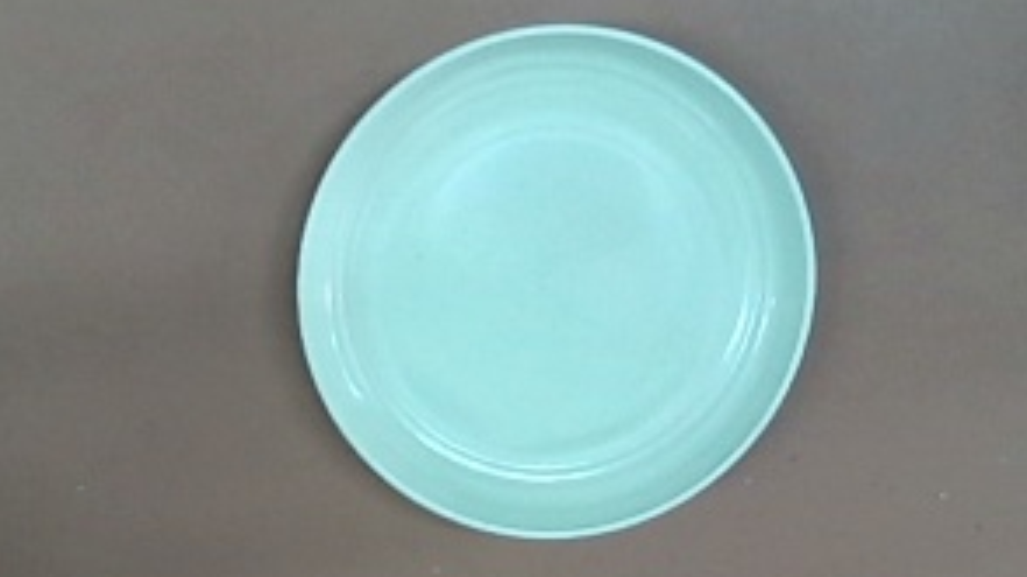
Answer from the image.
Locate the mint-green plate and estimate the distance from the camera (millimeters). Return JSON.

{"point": [557, 281], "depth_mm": 534}

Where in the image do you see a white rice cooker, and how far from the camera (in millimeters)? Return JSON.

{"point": null, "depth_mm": null}

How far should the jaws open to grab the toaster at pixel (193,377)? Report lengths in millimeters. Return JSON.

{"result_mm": null}

